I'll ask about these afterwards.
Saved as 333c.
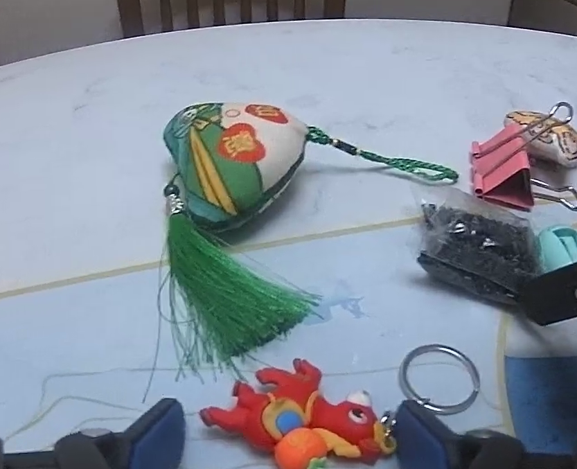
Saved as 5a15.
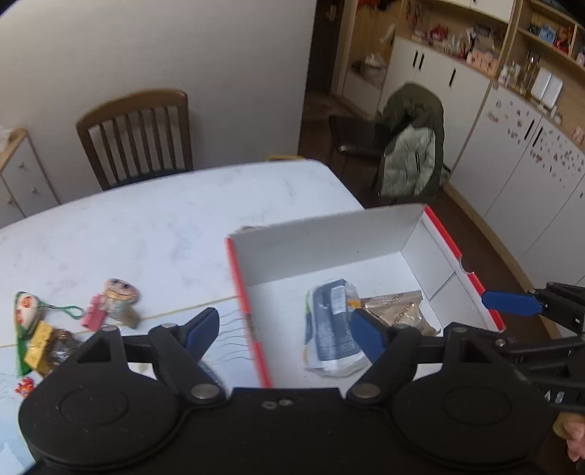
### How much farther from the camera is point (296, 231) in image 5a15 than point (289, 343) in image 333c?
12.9 cm

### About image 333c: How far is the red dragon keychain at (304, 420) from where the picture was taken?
14.8 cm

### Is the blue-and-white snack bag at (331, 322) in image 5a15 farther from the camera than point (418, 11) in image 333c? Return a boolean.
false

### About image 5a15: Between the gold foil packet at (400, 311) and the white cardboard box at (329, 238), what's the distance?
13.2 cm

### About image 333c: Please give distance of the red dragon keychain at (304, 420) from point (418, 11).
123.9 cm

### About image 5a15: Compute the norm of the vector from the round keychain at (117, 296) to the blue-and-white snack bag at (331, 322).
27.6 cm

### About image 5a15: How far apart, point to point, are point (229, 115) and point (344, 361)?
112.9 cm

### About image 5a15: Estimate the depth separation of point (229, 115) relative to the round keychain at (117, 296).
77.6 cm

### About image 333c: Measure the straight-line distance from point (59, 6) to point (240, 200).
97.4 cm

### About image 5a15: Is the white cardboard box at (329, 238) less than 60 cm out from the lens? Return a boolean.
true

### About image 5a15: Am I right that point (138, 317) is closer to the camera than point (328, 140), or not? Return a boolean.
true

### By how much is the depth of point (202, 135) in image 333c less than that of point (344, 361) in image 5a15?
4.3 cm

